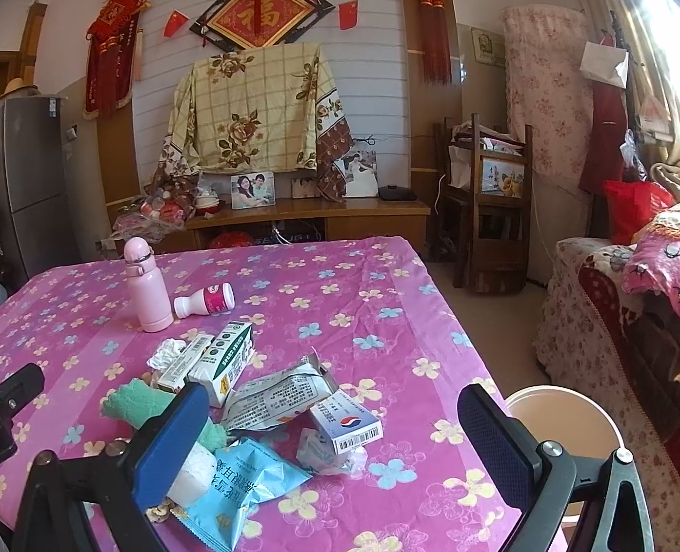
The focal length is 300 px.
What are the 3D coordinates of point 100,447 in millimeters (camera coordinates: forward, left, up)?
(227, 288, -200)

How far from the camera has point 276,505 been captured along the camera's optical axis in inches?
8.04

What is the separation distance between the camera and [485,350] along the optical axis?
3.452ft

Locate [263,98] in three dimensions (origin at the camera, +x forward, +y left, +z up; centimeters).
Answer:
(139.8, 40.8, 98.0)

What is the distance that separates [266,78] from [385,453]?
172.7cm

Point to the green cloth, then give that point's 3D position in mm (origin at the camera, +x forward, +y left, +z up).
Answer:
[141,403], at (221, 190, -119)

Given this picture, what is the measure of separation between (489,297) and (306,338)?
128.3 centimetres

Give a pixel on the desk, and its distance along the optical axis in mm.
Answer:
[375, 323], 476 mm

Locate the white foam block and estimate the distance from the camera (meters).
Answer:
[190,476], 0.170 meters

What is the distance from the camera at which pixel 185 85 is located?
1.280 metres

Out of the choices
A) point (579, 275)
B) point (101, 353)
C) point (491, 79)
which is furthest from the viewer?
point (491, 79)

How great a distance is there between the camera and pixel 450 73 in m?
1.455

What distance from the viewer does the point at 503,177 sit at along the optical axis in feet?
4.300

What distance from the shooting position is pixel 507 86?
130.4cm

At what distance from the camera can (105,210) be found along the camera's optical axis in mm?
1639

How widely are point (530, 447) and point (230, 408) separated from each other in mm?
298

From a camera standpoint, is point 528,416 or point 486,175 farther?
point 486,175

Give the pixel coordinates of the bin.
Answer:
(565, 420)

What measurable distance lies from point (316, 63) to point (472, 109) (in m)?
0.990

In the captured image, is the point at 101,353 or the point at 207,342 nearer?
the point at 207,342

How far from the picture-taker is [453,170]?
155.3cm
